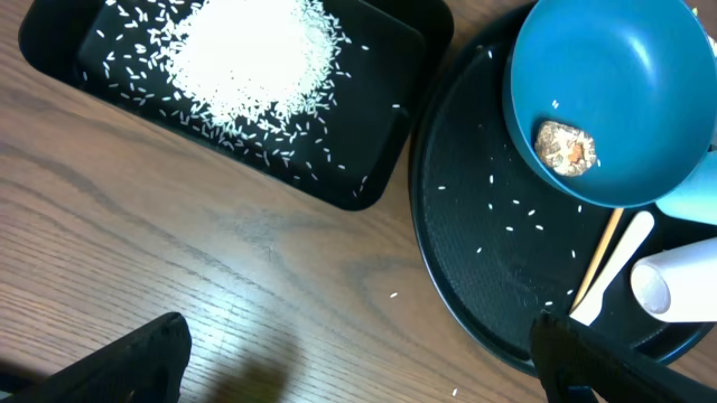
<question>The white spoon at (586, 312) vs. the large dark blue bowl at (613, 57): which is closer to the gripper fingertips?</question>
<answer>white spoon</answer>
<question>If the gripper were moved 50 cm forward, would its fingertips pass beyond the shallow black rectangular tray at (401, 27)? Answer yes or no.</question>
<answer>yes</answer>
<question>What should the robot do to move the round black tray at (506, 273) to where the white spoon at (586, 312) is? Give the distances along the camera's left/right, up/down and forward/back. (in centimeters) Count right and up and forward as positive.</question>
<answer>(+7.9, -3.9, +0.8)</answer>
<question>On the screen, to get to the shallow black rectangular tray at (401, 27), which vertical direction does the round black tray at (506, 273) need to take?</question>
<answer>up</answer>
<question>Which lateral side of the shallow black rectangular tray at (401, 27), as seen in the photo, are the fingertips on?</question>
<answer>left</answer>
